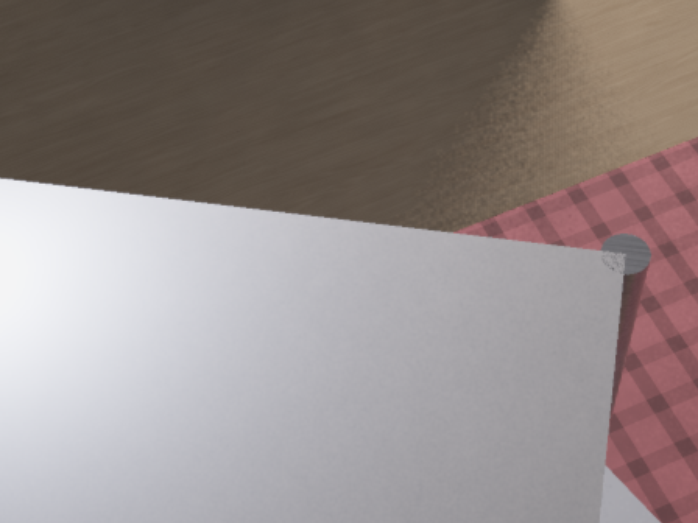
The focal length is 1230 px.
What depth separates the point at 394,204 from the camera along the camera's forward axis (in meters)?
1.916

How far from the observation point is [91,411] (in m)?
0.418

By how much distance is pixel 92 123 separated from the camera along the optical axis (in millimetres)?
2054

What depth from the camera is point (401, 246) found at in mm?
447

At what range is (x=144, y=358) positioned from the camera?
1.405 ft

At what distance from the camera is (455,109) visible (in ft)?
6.613

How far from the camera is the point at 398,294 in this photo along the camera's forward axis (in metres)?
0.436

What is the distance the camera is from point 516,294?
43.2 centimetres
